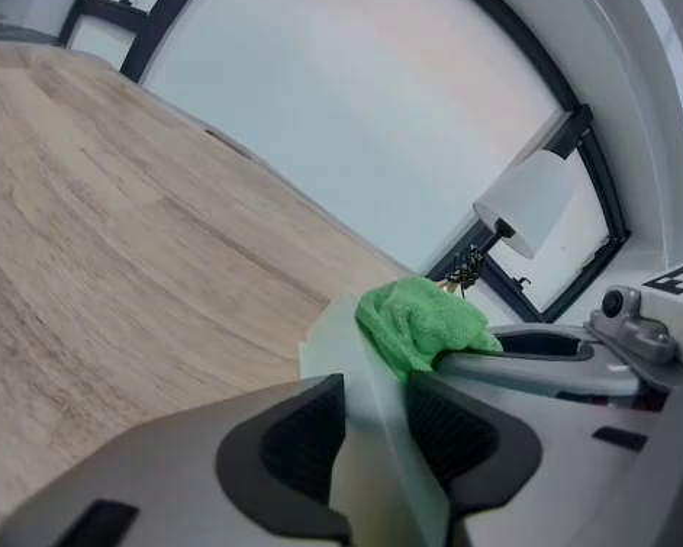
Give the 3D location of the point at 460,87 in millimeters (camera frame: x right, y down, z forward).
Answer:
(413, -691, 581)

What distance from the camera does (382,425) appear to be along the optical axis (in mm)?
96

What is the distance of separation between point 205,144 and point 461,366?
46.4 centimetres

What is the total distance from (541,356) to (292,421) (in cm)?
12.0

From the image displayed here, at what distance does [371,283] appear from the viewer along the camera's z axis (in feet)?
1.078

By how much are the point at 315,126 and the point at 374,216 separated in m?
0.404

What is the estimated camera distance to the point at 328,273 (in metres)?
0.272

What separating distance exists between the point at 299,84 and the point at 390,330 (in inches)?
34.78

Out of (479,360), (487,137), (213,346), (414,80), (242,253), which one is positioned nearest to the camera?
(479,360)

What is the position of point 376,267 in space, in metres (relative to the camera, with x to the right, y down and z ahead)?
(0.063, -0.011, 0.393)

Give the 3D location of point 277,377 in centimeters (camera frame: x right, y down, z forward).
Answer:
(-4.1, 6.6, 13.1)

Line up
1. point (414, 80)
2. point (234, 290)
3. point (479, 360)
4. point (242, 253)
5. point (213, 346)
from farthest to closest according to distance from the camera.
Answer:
point (414, 80), point (242, 253), point (234, 290), point (213, 346), point (479, 360)

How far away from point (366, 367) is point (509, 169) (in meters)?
1.031

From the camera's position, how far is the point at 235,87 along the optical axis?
0.637 metres

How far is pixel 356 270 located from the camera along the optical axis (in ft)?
1.079

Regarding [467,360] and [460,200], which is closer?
[467,360]

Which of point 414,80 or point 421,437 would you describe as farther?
point 414,80

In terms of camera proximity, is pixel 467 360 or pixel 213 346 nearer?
pixel 467 360

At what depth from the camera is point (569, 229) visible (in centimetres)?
75.6

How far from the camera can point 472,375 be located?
0.088 m

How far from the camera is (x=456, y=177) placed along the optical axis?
0.747 meters

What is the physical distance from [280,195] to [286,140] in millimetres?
511

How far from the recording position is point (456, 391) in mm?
80
